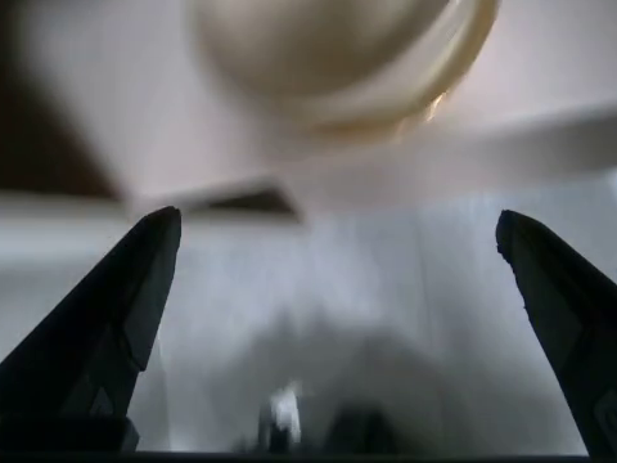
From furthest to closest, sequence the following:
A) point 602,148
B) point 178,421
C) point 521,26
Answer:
point 178,421 → point 602,148 → point 521,26

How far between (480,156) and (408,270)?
23.4cm

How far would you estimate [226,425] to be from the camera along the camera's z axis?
83.3 cm

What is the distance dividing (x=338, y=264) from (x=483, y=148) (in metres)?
0.314

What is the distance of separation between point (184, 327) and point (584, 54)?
2.697ft

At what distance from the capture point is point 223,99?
0.318 metres

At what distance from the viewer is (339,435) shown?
72.4 cm

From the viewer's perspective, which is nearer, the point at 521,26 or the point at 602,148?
the point at 521,26

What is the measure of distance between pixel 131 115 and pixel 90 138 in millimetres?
41

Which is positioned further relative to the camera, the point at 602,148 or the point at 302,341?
the point at 302,341

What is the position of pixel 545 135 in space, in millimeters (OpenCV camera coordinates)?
(265, -107, 466)

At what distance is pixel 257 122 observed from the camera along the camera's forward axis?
12.03 inches

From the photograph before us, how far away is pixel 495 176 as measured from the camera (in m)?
0.491

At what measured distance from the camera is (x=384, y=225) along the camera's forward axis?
26.92 inches

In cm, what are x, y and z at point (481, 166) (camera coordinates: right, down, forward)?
(20.5, -7.7, 49.6)

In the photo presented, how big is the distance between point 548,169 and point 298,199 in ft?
1.019

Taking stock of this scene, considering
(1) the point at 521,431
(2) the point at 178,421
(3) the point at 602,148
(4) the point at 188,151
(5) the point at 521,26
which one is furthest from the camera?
(2) the point at 178,421

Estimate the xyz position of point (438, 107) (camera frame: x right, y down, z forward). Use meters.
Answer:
(0.078, -0.074, 0.249)

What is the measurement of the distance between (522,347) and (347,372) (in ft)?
0.908

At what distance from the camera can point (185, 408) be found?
0.878 metres

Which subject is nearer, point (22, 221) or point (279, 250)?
point (22, 221)

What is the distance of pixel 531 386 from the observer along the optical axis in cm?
59.1

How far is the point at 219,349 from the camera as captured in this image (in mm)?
837
